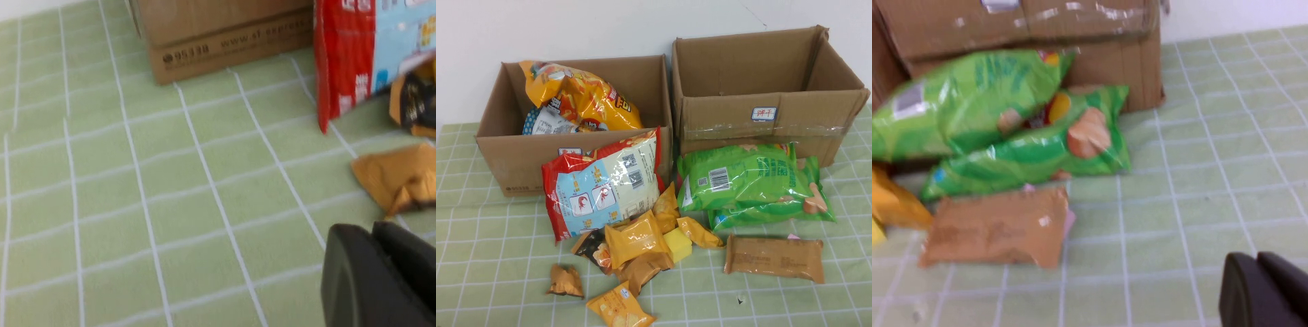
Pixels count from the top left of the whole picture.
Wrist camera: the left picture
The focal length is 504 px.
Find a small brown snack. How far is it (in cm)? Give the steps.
Pixel: (394, 177)
Opposite edges: (392, 150), (404, 210)
Span in the image = √((404 - 392)² + (210 - 150)²) = 61 px
True span ≈ 3.8 cm
Distance = focal length × true span / span in the image = 504 × 3.8 / 61 = 31.4 cm
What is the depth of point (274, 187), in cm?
33.8
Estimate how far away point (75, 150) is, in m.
0.405
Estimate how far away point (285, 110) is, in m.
0.395
